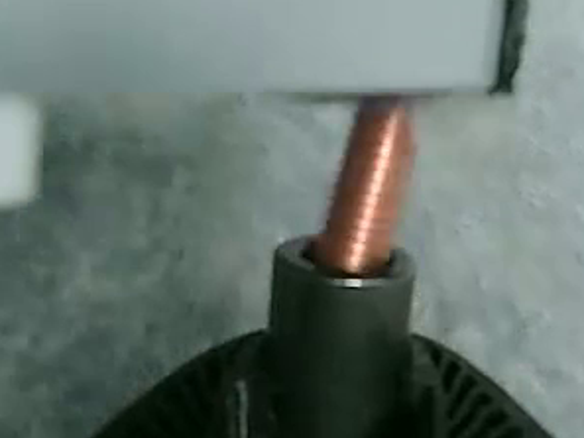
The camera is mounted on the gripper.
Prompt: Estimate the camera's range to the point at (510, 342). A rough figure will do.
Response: The point at (510, 342) sits about 25 centimeters away.

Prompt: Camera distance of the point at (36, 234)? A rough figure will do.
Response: About 24 centimeters from the camera.

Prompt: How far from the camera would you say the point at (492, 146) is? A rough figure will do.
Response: Looks like 31 centimeters.

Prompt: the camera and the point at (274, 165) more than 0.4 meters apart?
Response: no

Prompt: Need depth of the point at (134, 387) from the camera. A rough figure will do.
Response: It's 22 centimeters away.

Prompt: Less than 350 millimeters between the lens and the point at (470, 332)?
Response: yes

